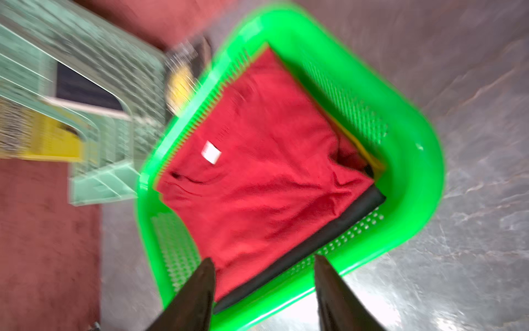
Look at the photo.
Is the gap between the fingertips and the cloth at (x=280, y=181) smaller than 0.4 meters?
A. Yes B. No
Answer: A
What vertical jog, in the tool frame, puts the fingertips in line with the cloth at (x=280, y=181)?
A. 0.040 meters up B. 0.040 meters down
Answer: B
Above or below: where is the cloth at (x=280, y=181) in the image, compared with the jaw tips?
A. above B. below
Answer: A
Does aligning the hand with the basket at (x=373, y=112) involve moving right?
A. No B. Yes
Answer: B
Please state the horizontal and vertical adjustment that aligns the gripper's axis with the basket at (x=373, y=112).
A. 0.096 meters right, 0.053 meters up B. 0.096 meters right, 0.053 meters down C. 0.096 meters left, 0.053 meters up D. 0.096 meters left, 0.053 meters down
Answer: A
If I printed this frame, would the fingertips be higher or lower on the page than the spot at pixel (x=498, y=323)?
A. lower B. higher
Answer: B
